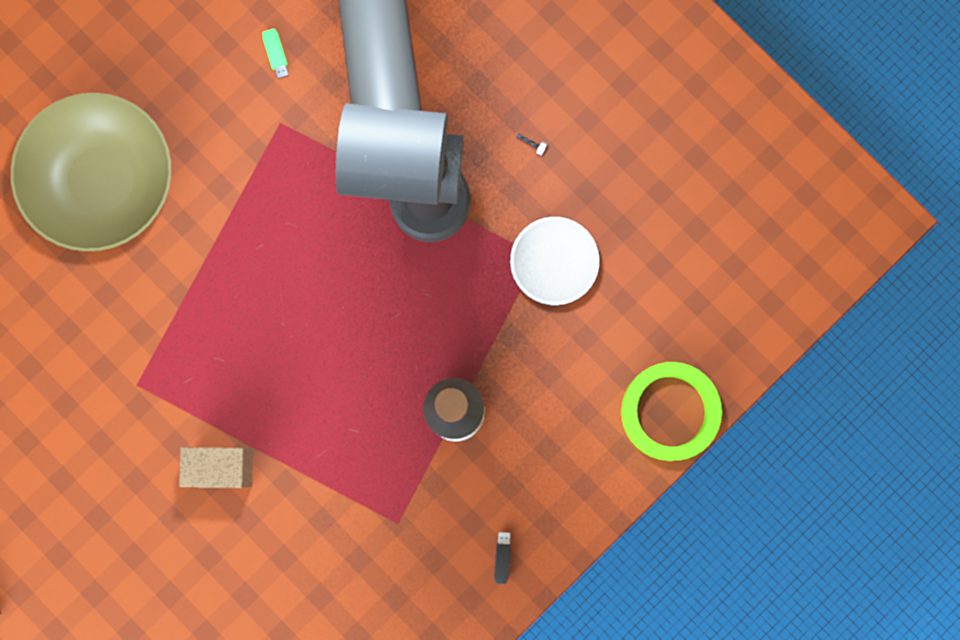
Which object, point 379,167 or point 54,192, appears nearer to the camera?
point 379,167

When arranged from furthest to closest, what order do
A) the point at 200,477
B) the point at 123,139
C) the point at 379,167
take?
the point at 123,139
the point at 200,477
the point at 379,167

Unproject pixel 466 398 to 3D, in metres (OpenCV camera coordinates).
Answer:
(-0.013, 0.074, 1.355)

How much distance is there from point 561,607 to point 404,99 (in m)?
1.377

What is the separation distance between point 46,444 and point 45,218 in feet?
0.797

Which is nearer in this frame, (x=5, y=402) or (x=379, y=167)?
(x=379, y=167)

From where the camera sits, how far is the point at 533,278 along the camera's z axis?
1552 millimetres

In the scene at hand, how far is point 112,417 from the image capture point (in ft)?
5.072

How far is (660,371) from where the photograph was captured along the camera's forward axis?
152.4 centimetres

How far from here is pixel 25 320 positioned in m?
1.557

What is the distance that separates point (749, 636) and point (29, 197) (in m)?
1.303

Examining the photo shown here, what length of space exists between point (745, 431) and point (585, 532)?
804 millimetres

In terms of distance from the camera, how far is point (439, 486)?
1537 millimetres

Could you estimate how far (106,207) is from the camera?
61.60 inches

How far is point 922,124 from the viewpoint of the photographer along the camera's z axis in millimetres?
2320

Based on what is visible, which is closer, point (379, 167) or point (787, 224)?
point (379, 167)

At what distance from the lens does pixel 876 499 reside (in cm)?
226.0

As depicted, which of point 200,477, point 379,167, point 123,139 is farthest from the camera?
point 123,139

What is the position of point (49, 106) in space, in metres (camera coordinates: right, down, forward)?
(-0.461, -0.228, 1.536)

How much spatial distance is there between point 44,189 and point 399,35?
0.658m

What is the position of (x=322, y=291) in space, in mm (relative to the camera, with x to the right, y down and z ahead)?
(-171, -31, 1557)

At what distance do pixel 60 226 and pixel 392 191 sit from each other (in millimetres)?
661

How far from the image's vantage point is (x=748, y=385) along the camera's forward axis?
1.546 meters
